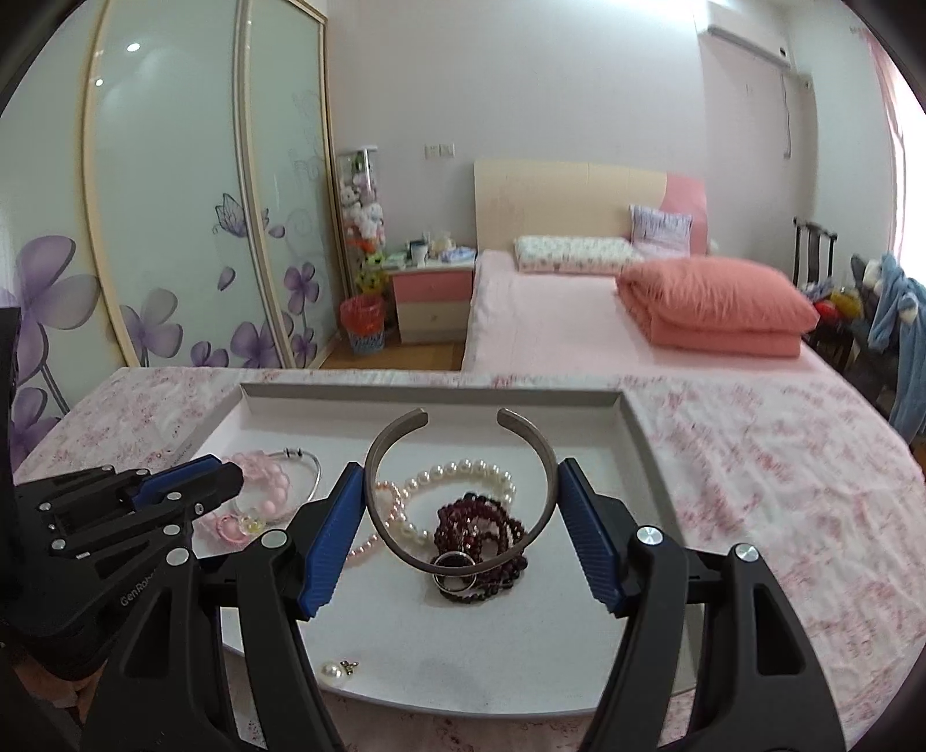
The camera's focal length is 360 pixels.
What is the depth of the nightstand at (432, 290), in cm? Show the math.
Physical size ≈ 46.5 cm
Edge pixels: (431, 261), (434, 342)
Apparent size = √((434 - 431)² + (342 - 261)²) = 81 px
Depth = focal length × physical size / apparent size = 360 × 46.5 / 81 = 206.7 cm
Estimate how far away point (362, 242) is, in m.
1.939
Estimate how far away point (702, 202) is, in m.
1.688
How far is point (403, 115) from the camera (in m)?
1.707
